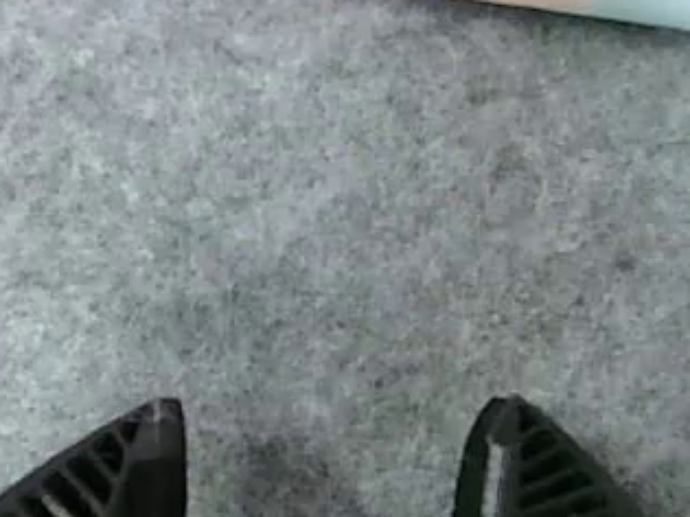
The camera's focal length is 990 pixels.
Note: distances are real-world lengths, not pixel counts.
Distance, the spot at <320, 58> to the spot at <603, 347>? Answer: My estimate is 55 mm.
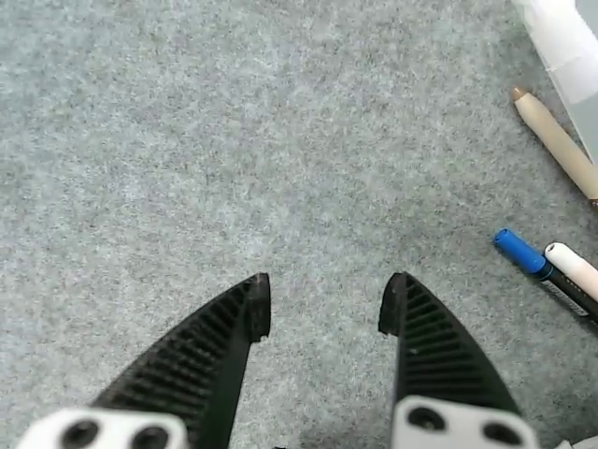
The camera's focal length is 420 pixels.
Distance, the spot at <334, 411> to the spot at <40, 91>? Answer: My estimate is 228 mm.
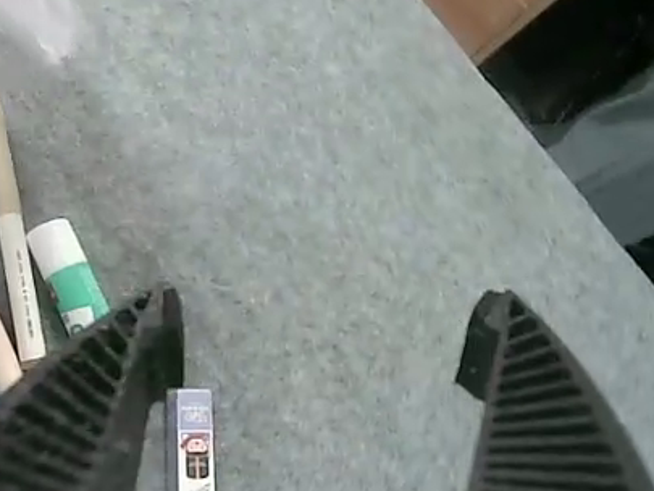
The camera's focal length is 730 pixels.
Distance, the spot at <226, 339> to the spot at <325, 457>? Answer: My estimate is 70 mm.
